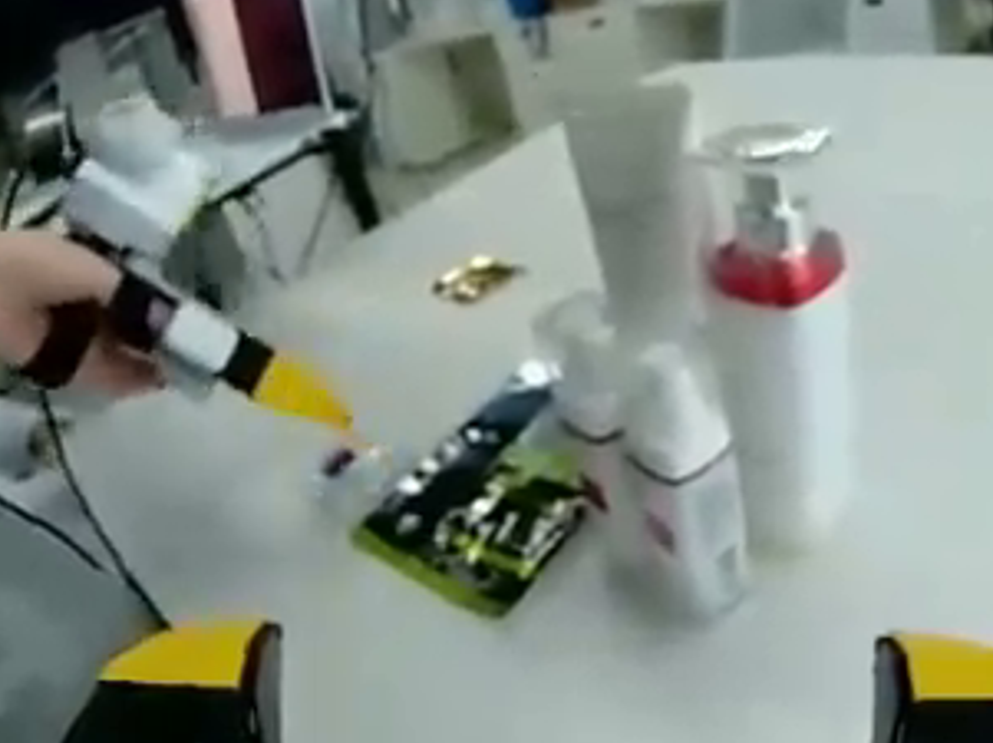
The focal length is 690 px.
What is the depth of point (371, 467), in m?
0.382
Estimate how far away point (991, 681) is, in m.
0.078
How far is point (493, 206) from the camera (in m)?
0.735
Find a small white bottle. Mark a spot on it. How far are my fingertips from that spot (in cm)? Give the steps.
Where the fingertips would meet: at (610, 591), depth: about 12.8 cm
Small white bottle: at (684, 473), depth: about 20.4 cm
Ahead = object depth - fingertip depth = 20.4 - 12.8 = 7.6 cm
Right of the fingertips: about 2.9 cm
Down from the fingertips: about -0.5 cm
Distance = sqrt(ahead^2 + right^2 + down^2) = sqrt(7.6^2 + 2.9^2 + (-0.5)^2) = 8.1 cm
